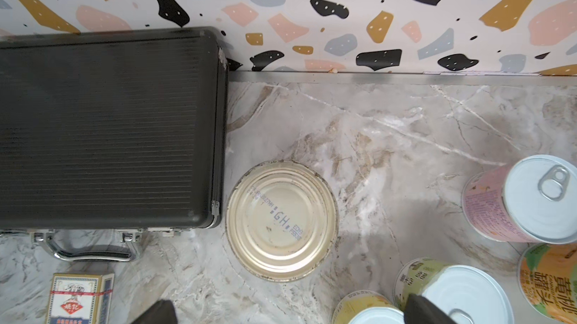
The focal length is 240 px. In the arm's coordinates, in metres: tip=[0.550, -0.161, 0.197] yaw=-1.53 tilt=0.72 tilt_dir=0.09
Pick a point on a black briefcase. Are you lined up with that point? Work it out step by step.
Black briefcase: pixel (89, 133)
Going straight down, the gripper lands at: (295, 279)
Error right in the image ~ -0.216 m
Error up in the image ~ 0.129 m
Image right, in the arm's axes = (cos(yaw), sin(yaw)) = (cos(-1.53), sin(-1.53)) = (0.041, -0.999)
Image up, in the arm's axes = (-sin(yaw), cos(yaw)) = (0.999, 0.041)
Move = error right * image right + error up * image up = -0.216 * (0.041, -0.999) + 0.129 * (0.999, 0.041) = (0.120, 0.221) m
Goal = tip + move = (0.550, -0.161) + (0.120, 0.221) = (0.670, 0.060) m
Length of the move = sqrt(0.120**2 + 0.221**2) = 0.251 m
Lined up (within 0.02 m)? 0.251 >= 0.02, so no
